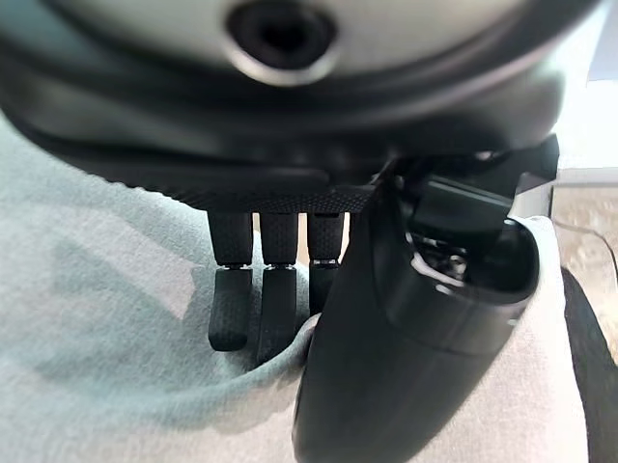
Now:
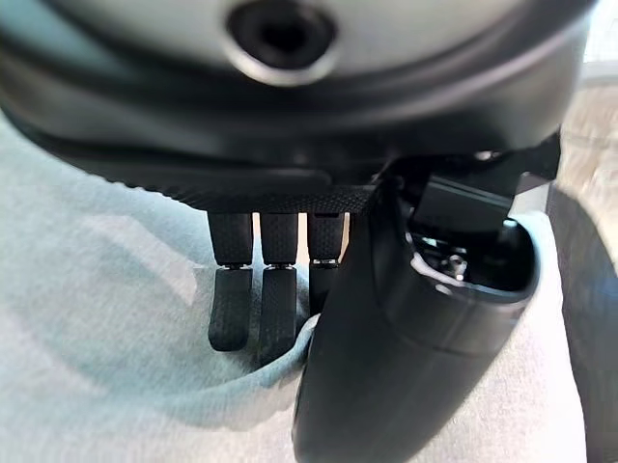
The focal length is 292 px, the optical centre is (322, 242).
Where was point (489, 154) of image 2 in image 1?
on the gripper
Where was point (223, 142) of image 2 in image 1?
on the gripper
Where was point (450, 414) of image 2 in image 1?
on the gripper
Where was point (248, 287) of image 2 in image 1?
moved
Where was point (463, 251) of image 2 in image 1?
on the gripper
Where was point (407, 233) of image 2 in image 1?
on the gripper
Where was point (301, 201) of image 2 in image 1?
on the gripper
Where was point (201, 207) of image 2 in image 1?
on the gripper
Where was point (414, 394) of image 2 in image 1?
on the gripper
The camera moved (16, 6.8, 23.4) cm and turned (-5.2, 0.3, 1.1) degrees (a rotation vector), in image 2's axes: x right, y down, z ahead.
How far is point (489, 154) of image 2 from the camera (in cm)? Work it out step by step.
In image 1: it moves with the camera, so can't triangulate
Estimated depth ≈ 6.2 cm
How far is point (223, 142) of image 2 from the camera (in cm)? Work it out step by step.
In image 1: it moves with the camera, so can't triangulate
Estimated depth ≈ 5.3 cm
